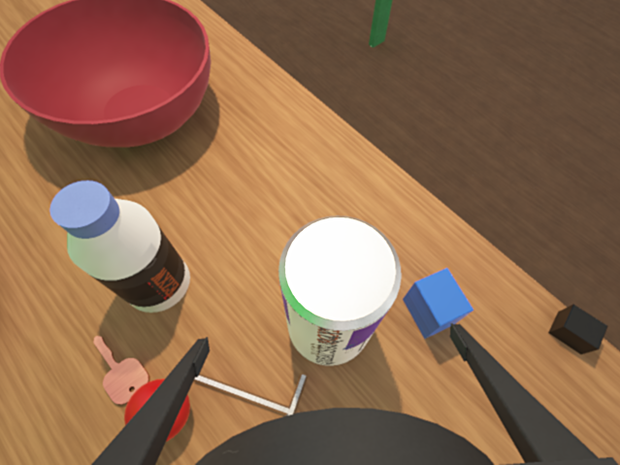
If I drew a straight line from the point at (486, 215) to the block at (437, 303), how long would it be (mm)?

1315 mm

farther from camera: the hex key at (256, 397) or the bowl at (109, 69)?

the bowl

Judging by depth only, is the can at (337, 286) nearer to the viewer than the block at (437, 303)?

yes

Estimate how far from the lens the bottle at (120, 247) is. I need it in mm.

235 mm

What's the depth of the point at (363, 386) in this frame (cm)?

28.9 cm

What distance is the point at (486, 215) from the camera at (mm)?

1443 mm

